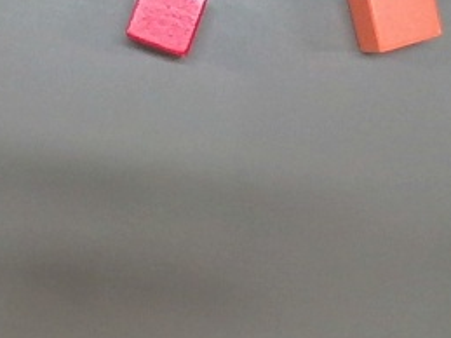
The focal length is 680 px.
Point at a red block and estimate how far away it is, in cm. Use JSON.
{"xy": [168, 13], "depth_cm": 50.7}
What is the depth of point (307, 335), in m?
0.599
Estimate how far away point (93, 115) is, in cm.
56.5
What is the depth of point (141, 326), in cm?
59.7
